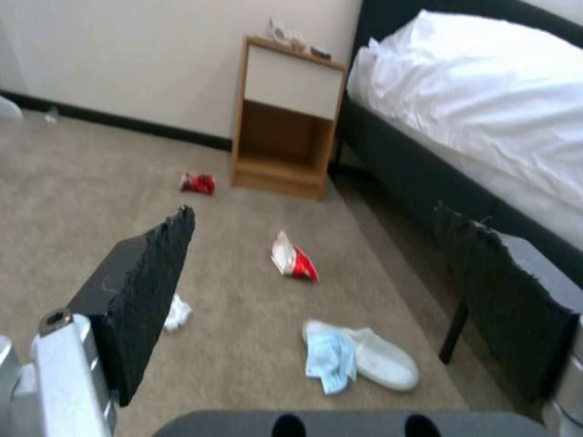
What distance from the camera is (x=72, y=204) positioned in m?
0.873

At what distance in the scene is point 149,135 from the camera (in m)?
1.432

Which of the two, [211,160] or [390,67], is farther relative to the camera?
[211,160]

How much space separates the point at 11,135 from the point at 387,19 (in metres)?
1.593

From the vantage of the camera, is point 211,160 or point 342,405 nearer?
point 342,405

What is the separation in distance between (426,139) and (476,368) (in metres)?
0.480

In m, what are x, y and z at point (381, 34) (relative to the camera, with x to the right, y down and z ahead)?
(0.422, -0.654, 1.391)

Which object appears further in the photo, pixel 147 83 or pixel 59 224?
pixel 147 83

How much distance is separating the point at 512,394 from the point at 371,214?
73.6 centimetres

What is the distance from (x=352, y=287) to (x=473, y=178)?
0.388 m

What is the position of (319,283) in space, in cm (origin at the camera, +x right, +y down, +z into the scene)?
(7.9, 14.4, 87.1)

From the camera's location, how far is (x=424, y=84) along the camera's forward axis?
866mm

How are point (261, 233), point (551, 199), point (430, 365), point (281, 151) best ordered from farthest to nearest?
point (281, 151) → point (261, 233) → point (430, 365) → point (551, 199)

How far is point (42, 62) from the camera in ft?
4.171

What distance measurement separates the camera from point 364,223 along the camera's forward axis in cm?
125.7

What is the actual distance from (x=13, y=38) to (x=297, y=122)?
4.049ft

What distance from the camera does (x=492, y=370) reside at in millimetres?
759

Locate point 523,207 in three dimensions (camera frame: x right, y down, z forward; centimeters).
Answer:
(46.9, -1.6, 59.5)

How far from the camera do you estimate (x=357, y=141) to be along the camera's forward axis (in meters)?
1.289

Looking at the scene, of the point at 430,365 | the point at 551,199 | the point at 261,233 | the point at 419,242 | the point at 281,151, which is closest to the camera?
the point at 551,199

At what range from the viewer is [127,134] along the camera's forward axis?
1.364 metres

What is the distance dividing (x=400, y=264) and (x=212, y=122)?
101.5cm

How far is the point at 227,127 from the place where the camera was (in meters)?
1.494
